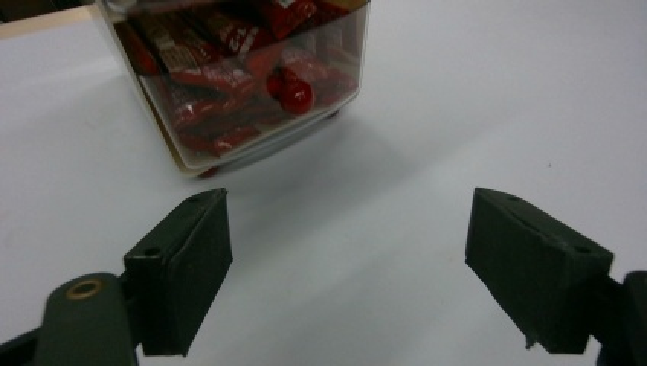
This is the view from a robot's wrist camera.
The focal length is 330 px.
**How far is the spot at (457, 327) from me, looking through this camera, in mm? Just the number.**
150

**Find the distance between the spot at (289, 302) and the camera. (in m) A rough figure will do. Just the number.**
0.16

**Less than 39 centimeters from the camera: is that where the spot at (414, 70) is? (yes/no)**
yes

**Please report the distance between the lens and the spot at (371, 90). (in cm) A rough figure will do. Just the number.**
26

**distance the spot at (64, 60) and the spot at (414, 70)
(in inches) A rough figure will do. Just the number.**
12

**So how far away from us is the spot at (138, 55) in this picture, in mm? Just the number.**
128

